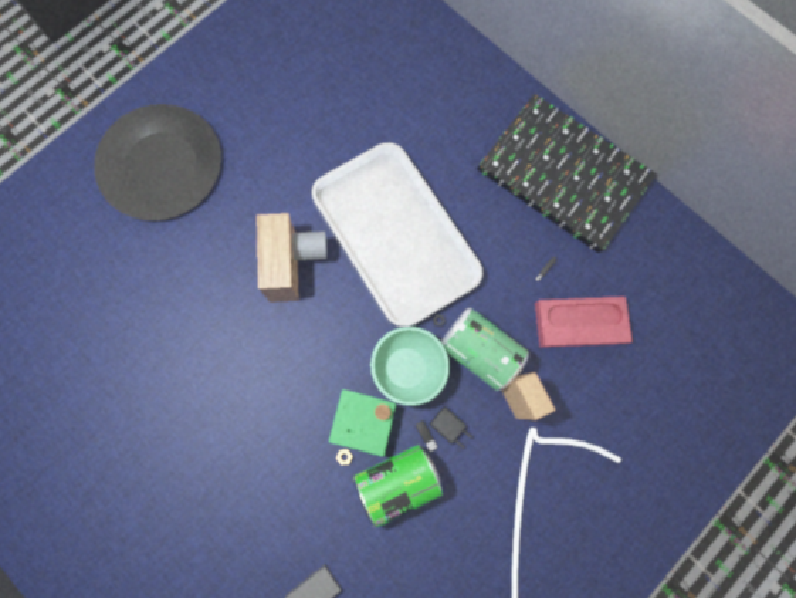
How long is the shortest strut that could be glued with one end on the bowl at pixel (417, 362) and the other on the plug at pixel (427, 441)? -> 3.9 centimetres.
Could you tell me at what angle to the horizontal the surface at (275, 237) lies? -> 0°.
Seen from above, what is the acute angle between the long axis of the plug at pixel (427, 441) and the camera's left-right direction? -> 61°.
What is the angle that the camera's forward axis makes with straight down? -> 13°.
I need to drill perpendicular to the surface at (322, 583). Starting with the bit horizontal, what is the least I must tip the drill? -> 89°.
